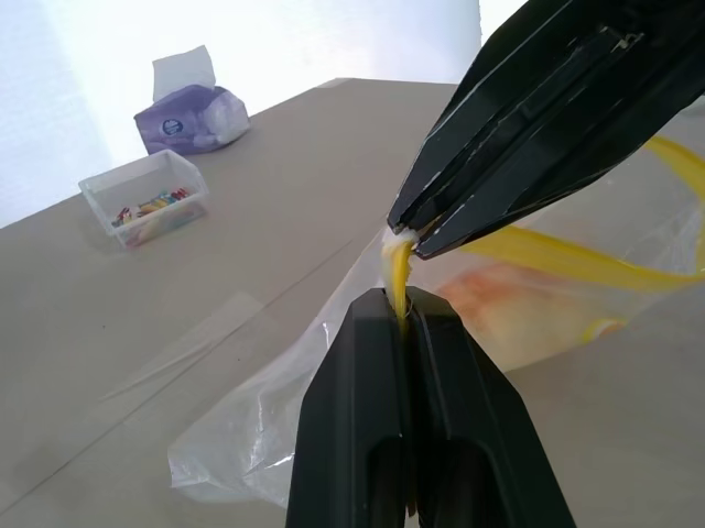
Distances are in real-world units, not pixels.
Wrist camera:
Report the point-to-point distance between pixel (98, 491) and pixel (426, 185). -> Roughly 0.23 m
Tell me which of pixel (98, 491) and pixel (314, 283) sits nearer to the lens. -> Pixel (98, 491)
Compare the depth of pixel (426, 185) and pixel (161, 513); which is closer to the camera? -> Pixel (426, 185)
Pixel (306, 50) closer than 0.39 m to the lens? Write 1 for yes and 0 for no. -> 0
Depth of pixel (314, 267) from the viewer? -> Roughly 0.33 m
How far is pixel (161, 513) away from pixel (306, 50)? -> Roughly 0.87 m
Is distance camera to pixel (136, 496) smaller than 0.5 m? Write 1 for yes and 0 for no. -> 1
